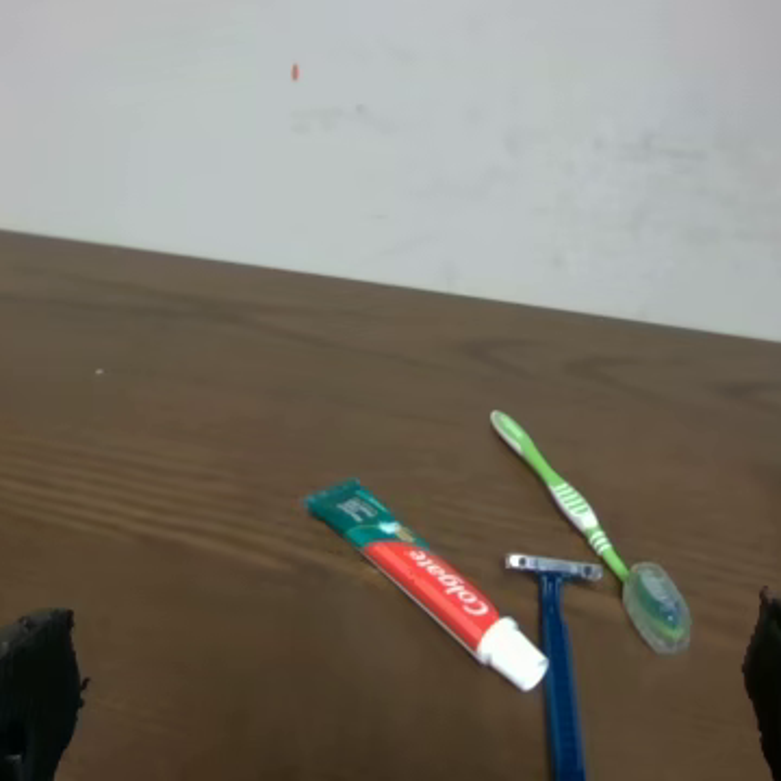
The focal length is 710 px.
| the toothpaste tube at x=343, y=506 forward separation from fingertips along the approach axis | 0.221 m. |
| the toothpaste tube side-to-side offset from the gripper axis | Left by 0.029 m. |
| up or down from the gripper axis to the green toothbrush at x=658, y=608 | Down. |
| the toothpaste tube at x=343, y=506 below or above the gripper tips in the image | Above. |
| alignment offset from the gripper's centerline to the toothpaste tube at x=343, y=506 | Left by 0.029 m; down by 0.135 m. |
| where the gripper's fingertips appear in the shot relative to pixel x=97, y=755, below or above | Above. |
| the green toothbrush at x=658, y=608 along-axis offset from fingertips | 0.166 m. |
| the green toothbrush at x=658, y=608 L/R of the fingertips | Right. |
